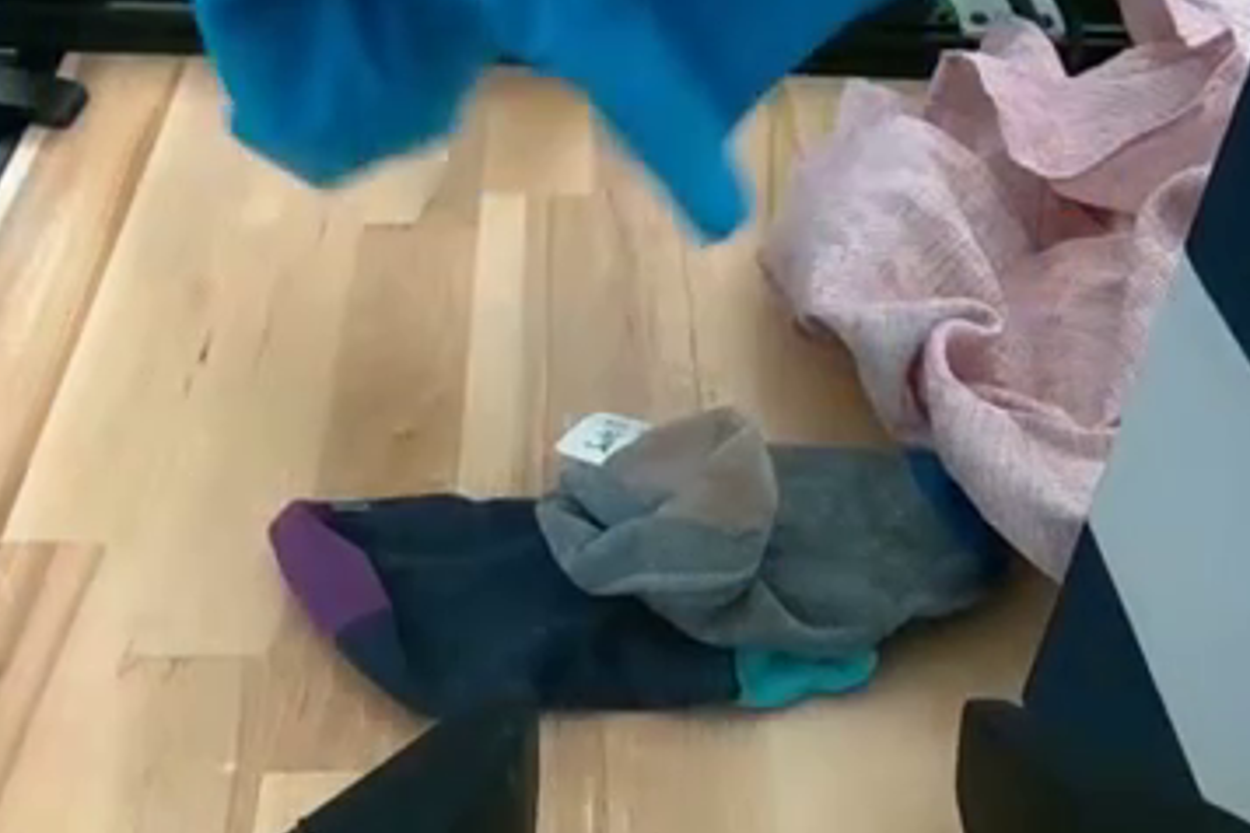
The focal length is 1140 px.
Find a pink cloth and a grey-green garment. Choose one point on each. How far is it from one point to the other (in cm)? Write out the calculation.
Pink cloth: at (989, 208), depth ≈ 39.7 cm
Grey-green garment: at (789, 544), depth ≈ 30.9 cm
Gap in the image plane ≈ 14.4 cm
Depth gap = 39.7 − 30.9 = 8.8 cm
Straight-line distance = √(gap in the image plane² + depth gap²) = √(14.4² + 8.8²) = 16.9 cm
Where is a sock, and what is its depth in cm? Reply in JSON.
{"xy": [428, 586], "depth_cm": 31.7}
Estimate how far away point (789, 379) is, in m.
0.39
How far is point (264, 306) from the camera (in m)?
0.40
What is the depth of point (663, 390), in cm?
38.2
